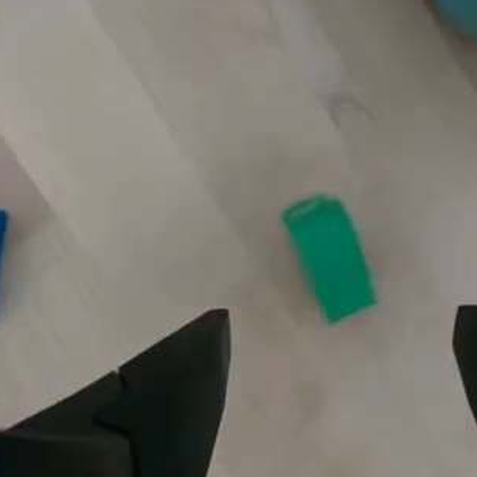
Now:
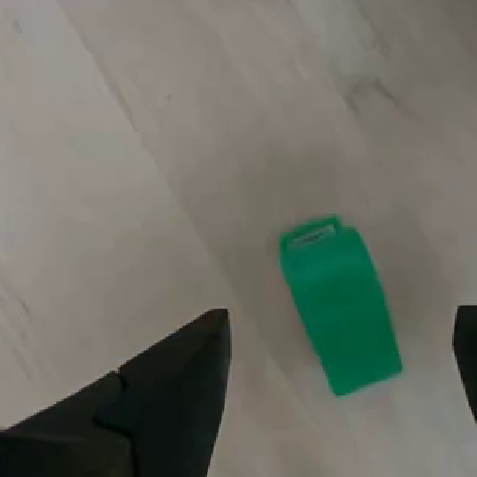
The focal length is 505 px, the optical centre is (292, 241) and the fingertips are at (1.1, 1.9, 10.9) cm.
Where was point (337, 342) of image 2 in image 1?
[329, 279]
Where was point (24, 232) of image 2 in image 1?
[94, 215]
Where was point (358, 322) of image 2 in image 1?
[343, 264]
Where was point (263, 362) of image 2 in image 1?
[273, 305]
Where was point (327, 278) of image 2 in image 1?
[320, 234]
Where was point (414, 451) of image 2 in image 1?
[389, 366]
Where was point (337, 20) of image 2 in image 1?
[316, 51]
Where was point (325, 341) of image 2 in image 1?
[320, 281]
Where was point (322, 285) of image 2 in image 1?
[317, 239]
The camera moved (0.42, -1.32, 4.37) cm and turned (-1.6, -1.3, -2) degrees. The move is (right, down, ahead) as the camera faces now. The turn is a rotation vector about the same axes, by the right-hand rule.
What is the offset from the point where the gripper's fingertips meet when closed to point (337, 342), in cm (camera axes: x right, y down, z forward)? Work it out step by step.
Same point in image 1: (329, 279)
Lens distortion: small
With the camera's turn undone = (329, 279) rotated by (1.6, 1.3, 2) degrees = (339, 266)
Disparity in y = 266 - 342 = -76 px
Pixels from centre = 266 - 241 = 25 px
Depth = (focal length * move down - pixels from centre * move ahead) / disparity = (505 * (-1.32) - 25 * 4.37) / (-76) = (-666.6 - 109.25) / (-76) = -775.85 / (-76) = 10.2 cm
Right of the camera = (x - centre x) * depth / focal length = (337 - 292) * 10.2 / 505 = 0.9 cm
Down from the camera = (y - centre y) * depth / focal length = (342 - 241) * 10.2 / 505 = 2.0 cm
From the fingertips = (right, down, depth) - fingertips = (0.9, 2.0, 10.2) - (1.1, 1.9, 10.9) = (-0.2, 0.1, -0.7) cm
Between the fingers? yes
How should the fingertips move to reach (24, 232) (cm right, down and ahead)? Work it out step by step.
Same point in image 1: (94, 215)
Lens distortion: small
With the camera's turn undone = (94, 215) rotated by (1.6, 1.3, 2) degrees = (108, 194)
Disparity in x = 108 - 24 = 84 px
Pixels from centre = 108 - 292 = -184 px
Depth = (focal length * move right - pixels from centre * move ahead) / disparity = (505 * 0.42 - (-184) * 4.37) / 84 = (212.1 - (-804.08)) / 84 = 1016.18 / 84 = 12.1 cm
Right of the camera = (x - centre x) * depth / focal length = (24 - 292) * 12.1 / 505 = -6.4 cm
Down from the camera = (y - centre y) * depth / focal length = (232 - 241) * 12.1 / 505 = -0.2 cm
From the fingertips = (right, down, depth) - fingertips = (-6.4, -0.2, 12.1) - (1.1, 1.9, 10.9) = (-7.5, -2.1, 1.2) cm
Between the fingers? no
